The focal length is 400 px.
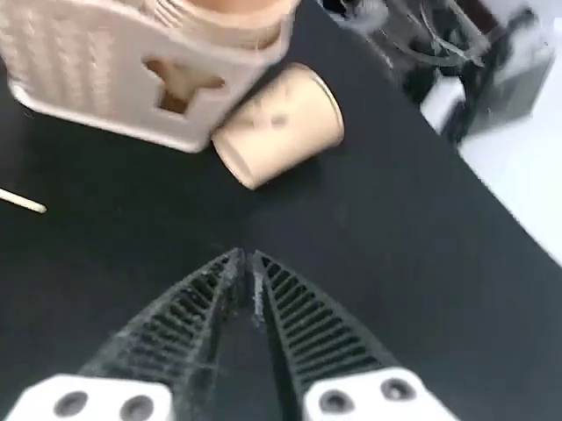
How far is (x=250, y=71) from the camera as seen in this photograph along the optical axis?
0.755 ft

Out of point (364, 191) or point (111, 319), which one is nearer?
point (111, 319)

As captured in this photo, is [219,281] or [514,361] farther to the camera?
[514,361]

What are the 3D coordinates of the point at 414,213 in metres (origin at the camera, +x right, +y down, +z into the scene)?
(0.141, 0.008, 0.410)

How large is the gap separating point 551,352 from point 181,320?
50.8cm

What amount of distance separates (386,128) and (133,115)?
0.250 m

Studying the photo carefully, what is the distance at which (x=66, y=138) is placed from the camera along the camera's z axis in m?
0.295

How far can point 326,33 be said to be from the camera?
0.407m

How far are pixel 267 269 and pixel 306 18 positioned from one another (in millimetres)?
343

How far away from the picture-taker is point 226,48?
21.7 cm

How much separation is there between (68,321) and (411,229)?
0.314 meters

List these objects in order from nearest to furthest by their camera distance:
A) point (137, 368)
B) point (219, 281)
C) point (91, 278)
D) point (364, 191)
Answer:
point (137, 368), point (219, 281), point (91, 278), point (364, 191)

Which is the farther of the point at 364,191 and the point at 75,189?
the point at 364,191

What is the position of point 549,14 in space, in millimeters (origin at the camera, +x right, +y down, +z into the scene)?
(778, -546, 1128)

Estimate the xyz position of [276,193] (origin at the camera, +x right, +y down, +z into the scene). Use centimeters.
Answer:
(0.0, -1.1, 35.5)

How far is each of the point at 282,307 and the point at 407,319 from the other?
31.5cm

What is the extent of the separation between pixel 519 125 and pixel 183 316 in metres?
1.093

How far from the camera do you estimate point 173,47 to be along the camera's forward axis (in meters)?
0.213

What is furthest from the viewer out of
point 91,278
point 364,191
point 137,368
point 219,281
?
point 364,191

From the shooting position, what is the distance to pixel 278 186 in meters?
0.357

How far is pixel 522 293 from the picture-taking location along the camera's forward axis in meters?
0.450

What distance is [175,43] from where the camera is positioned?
0.690ft

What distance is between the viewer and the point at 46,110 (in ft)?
0.960
